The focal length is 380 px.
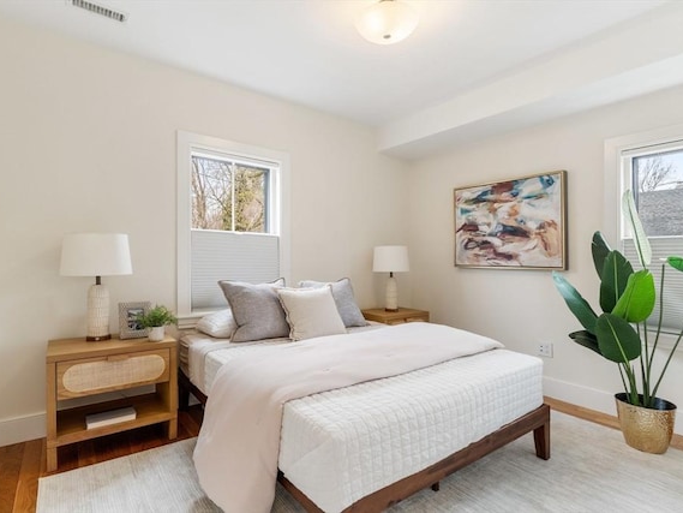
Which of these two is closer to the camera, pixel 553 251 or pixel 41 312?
pixel 41 312

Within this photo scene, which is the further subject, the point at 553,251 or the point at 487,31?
the point at 553,251

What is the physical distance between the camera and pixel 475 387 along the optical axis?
181cm

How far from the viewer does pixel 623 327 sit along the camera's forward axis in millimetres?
2153

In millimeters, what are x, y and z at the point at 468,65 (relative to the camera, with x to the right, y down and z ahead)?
(956, -1432, 2814)

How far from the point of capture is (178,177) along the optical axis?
9.81 feet

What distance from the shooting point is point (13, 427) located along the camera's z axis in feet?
7.90

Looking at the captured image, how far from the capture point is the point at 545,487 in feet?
6.29

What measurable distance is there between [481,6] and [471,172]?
183 cm

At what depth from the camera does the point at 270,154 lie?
11.4 ft

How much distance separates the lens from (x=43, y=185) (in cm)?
251

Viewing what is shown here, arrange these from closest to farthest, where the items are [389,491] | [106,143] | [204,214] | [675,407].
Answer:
1. [389,491]
2. [675,407]
3. [106,143]
4. [204,214]

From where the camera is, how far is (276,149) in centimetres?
351

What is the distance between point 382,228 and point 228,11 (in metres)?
2.61

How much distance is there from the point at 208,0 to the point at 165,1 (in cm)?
26

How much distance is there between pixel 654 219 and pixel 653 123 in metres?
0.68

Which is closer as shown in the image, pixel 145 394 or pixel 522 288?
pixel 145 394

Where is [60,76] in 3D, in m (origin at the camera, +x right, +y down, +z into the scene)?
(-1.86, -1.20, 2.57)

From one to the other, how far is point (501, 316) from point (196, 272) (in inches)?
109

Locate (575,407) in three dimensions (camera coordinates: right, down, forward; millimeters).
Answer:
(1861, 1201, 2957)

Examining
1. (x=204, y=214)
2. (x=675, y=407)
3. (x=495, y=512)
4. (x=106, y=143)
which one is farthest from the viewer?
(x=204, y=214)

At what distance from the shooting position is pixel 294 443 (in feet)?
4.81

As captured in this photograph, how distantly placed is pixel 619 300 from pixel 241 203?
2933mm
